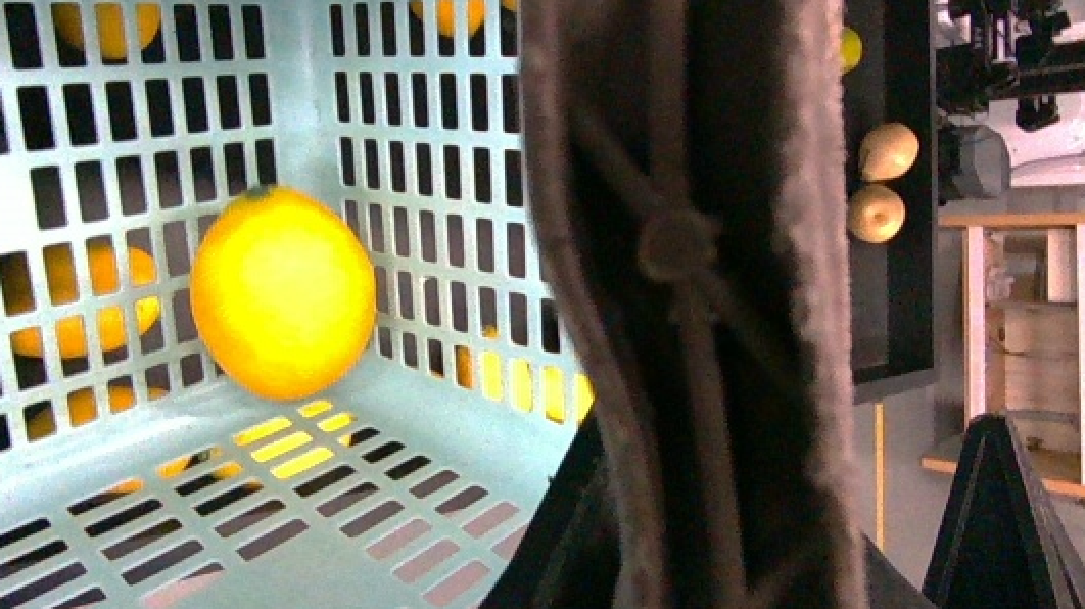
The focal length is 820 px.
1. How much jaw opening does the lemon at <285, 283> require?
7.8 centimetres.
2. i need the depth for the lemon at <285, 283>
30.9 centimetres.
